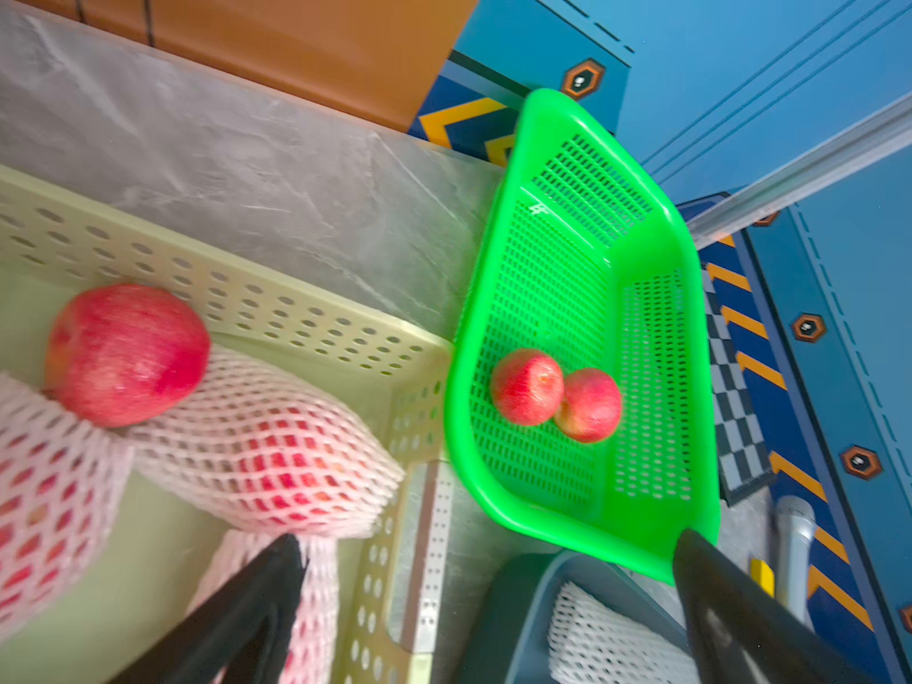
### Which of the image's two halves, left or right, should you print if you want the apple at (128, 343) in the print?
Left.

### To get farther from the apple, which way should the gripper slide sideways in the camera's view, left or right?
Right.

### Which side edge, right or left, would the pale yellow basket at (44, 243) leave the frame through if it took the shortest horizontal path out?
Left.

